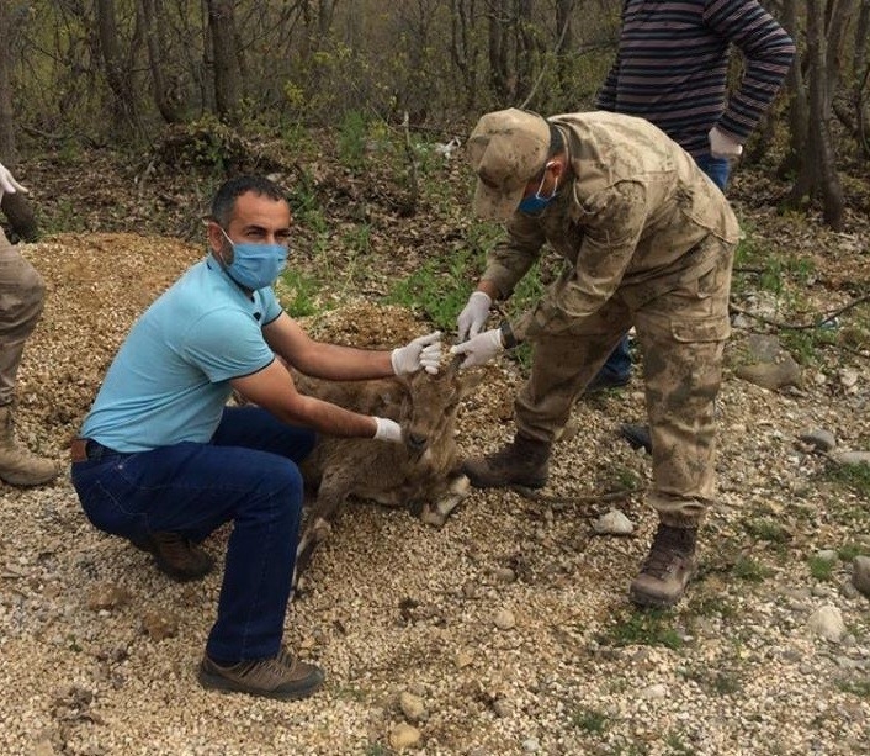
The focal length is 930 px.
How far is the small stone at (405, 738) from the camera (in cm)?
316.8
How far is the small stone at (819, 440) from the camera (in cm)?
519.5
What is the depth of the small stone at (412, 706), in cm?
327.8
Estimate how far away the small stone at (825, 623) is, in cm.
376.0
